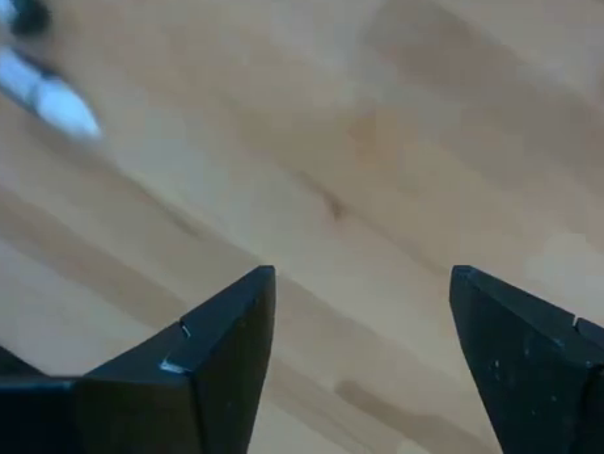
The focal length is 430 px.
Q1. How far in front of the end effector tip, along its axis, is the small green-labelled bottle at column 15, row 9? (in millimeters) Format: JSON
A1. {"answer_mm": 112}

